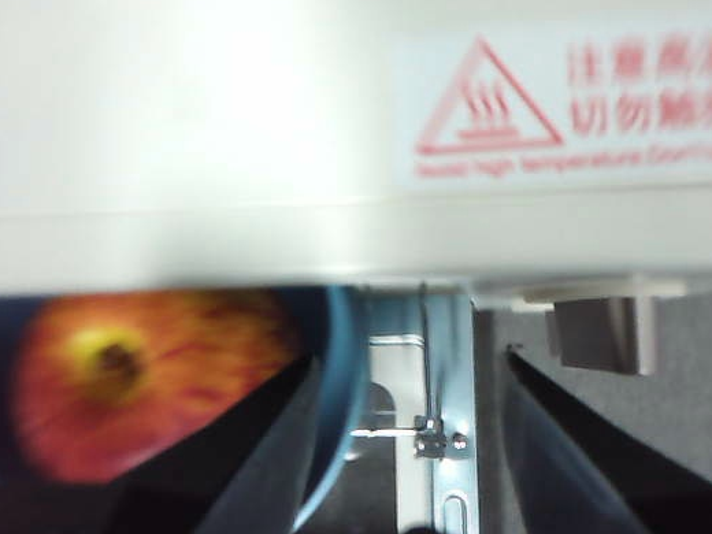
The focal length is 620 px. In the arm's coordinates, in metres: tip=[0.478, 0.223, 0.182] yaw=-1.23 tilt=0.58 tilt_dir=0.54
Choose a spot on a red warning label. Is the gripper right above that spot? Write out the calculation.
Red warning label: at (594, 107)
Spot straight below the gripper: (450, 368)
Error right in the image: about 0.032 m
Error up in the image: about 0.037 m
Image right, in the arm's axes = (cos(yaw), sin(yaw)) = (cos(-1.23), sin(-1.23)) = (0.334, -0.942)
Image up, in the arm's axes = (-sin(yaw), cos(yaw)) = (0.942, 0.334)
Move = error right * image right + error up * image up = 0.032 * (0.334, -0.942) + 0.037 * (0.942, 0.334) = (0.046, -0.018) m
New position = tip + move = (0.478, 0.223) + (0.046, -0.018) = (0.524, 0.205) m
Length of the move = sqrt(0.046^2 + (-0.018)^2) = 0.049 m
Lined up (within 0.02 m)? 0.049 >= 0.02, so no
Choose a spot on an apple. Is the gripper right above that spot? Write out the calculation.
Apple: at (143, 381)
Spot straight below the gripper: (450, 368)
Error right in the image: about -0.070 m
Error up in the image: about -0.004 m
Image right, in the arm's axes = (cos(yaw), sin(yaw)) = (cos(-1.23), sin(-1.23)) = (0.334, -0.942)
Image up, in the arm's axes = (-sin(yaw), cos(yaw)) = (0.942, 0.334)
Move = error right * image right + error up * image up = -0.070 * (0.334, -0.942) + (-0.004) * (0.942, 0.334) = (-0.027, 0.065) m
New position = tip + move = (0.478, 0.223) + (-0.027, 0.065) = (0.451, 0.288) m
Length of the move = sqrt((-0.027)^2 + 0.065^2) = 0.070 m
Lined up (within 0.02 m)? 0.070 >= 0.02, so no
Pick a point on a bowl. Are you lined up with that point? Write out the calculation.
Bowl: at (341, 401)
Spot straight below the gripper: (450, 368)
Error right in the image: about -0.025 m
Error up in the image: about -0.009 m
Image right, in the arm's axes = (cos(yaw), sin(yaw)) = (cos(-1.23), sin(-1.23)) = (0.334, -0.942)
Image up, in the arm's axes = (-sin(yaw), cos(yaw)) = (0.942, 0.334)
Move = error right * image right + error up * image up = -0.025 * (0.334, -0.942) + (-0.009) * (0.942, 0.334) = (-0.017, 0.021) m
New position = tip + move = (0.478, 0.223) + (-0.017, 0.021) = (0.461, 0.244) m
Length of the move = sqrt((-0.017)^2 + 0.021^2) = 0.027 m
Lined up (within 0.02 m)? 0.027 >= 0.02, so no
